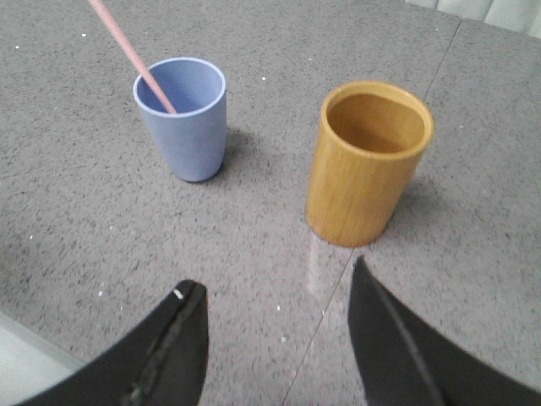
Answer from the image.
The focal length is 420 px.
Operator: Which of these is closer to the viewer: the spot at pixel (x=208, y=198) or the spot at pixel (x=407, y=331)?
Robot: spot at pixel (x=407, y=331)
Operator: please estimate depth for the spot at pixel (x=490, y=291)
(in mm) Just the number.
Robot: 367
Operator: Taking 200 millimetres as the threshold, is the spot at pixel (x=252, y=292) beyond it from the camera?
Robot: yes
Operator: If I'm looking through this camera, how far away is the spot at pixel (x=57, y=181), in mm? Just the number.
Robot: 432
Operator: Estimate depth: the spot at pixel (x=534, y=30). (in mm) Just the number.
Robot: 601
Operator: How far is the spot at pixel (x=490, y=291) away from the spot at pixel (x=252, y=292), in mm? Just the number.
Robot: 208
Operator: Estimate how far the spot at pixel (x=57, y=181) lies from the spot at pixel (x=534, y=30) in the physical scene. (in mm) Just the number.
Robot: 661
